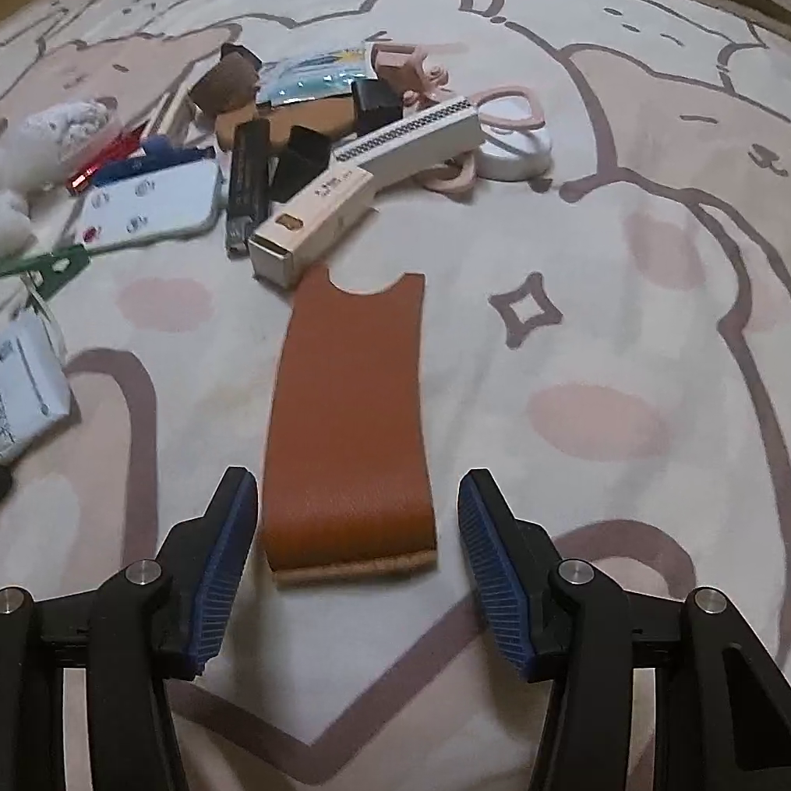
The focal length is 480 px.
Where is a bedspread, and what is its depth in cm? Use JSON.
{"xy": [705, 227], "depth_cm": 18.6}
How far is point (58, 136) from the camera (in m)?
0.258
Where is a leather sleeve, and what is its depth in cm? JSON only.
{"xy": [347, 430], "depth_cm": 13.4}
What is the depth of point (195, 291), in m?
0.189
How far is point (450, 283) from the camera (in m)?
0.179
